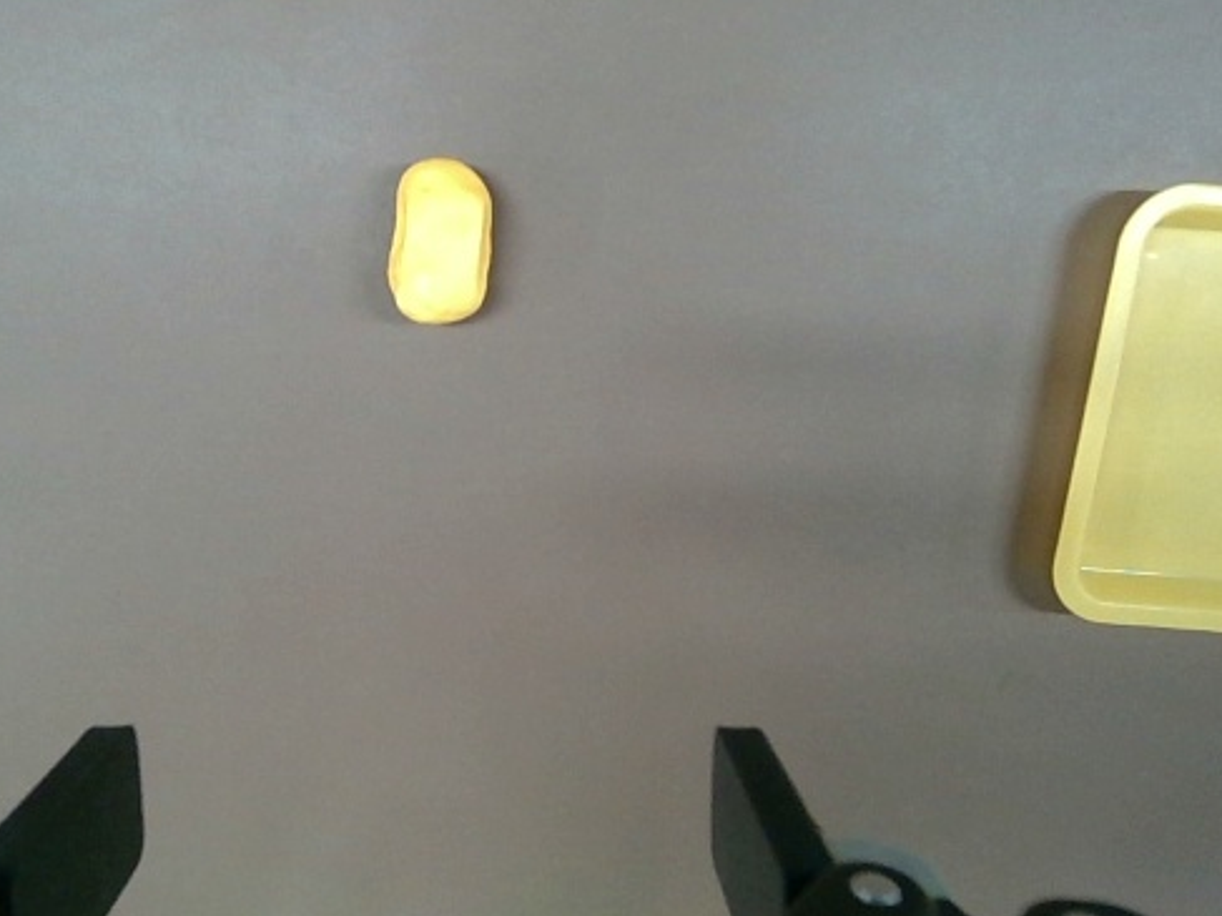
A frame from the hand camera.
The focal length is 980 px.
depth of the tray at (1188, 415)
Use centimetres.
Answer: I'd say 59.0 cm.
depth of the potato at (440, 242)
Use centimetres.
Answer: I'd say 53.4 cm.
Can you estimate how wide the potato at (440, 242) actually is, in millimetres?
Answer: I'd put it at 58 mm.
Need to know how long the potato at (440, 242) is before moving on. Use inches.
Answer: 3.6 in or so.
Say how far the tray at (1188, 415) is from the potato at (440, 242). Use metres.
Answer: Estimated: 0.468 m.
